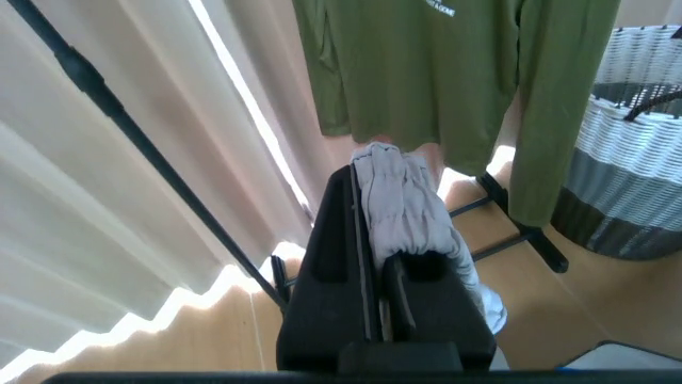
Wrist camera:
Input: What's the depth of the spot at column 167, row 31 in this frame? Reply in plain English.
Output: Roughly 23.9 inches.
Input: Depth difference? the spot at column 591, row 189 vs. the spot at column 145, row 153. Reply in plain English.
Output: It's 10.0 inches deeper.
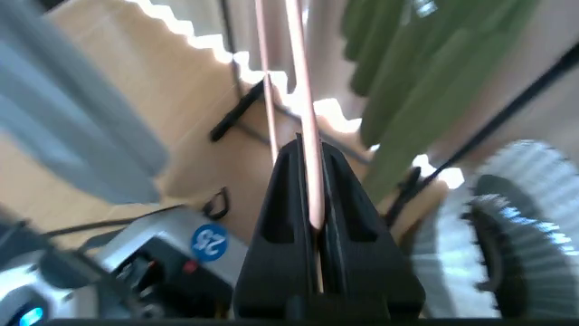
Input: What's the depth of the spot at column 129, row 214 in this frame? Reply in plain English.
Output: Roughly 40.6 inches.
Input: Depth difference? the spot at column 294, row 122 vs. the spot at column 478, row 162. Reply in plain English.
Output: It's 10.9 inches deeper.
